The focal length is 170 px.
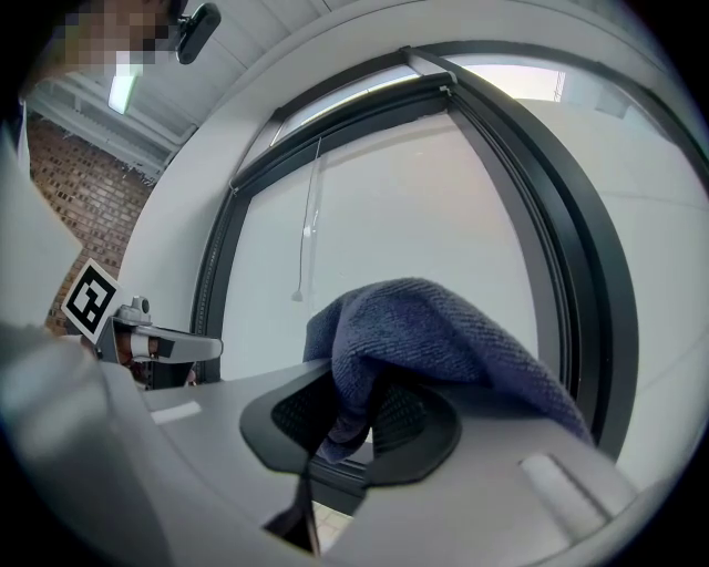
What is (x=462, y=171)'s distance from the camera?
0.263 meters

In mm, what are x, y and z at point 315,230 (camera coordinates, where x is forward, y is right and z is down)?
(386, -94, -116)

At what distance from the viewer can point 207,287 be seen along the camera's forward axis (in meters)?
0.460

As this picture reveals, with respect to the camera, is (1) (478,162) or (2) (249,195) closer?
(1) (478,162)

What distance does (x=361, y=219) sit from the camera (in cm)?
33.4

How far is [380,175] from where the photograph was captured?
1.135ft

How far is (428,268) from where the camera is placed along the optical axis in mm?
252

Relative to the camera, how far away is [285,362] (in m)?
0.325

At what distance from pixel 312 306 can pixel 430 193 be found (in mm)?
319

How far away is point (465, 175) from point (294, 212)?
43.2 centimetres

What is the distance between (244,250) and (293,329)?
1.256 feet

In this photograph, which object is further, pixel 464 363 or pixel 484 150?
pixel 484 150

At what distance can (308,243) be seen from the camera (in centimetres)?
38.4

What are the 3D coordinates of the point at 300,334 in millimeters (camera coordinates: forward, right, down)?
(325, -110, 114)

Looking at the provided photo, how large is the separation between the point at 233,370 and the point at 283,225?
46.2 cm

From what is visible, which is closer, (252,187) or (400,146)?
(400,146)

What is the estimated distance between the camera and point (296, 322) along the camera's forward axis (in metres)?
0.339

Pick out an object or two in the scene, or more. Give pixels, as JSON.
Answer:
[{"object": "dark blue cloth", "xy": [443, 331]}]
